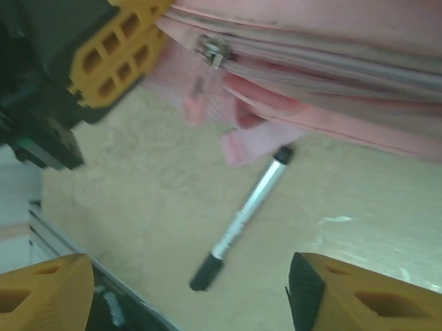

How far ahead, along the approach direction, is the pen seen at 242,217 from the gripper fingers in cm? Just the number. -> 12.3
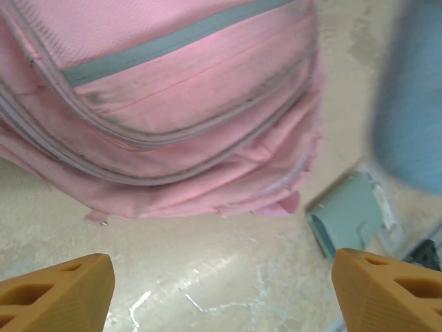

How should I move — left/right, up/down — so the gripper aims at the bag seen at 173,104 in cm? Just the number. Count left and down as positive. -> (+2.7, -3.5)
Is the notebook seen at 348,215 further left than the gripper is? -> no
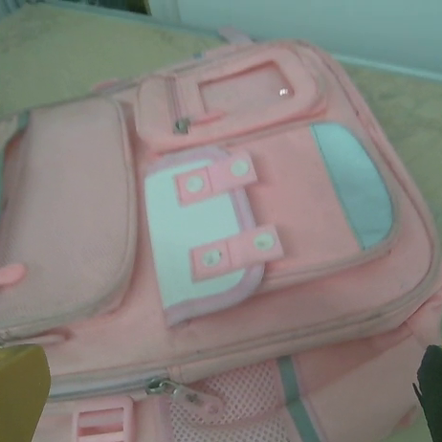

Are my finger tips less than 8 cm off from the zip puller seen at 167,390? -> no
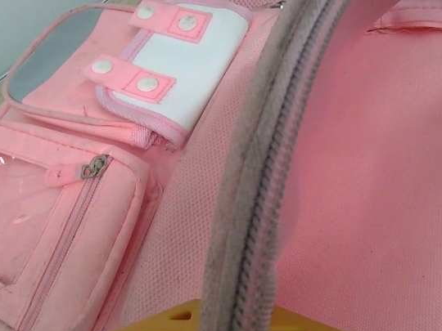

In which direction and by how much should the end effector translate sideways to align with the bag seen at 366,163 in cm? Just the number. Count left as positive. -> -6.7
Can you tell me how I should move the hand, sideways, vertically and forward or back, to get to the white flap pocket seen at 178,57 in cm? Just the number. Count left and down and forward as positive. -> (+2.5, -6.2, +14.3)
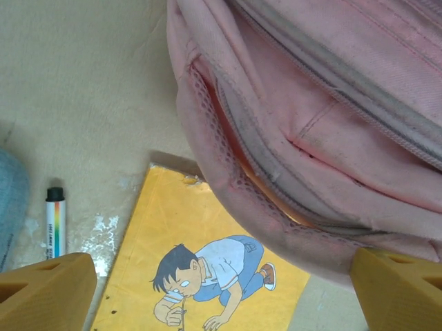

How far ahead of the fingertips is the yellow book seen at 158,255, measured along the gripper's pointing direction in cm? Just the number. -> 6.8
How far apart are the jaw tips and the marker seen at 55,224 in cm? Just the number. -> 12.9
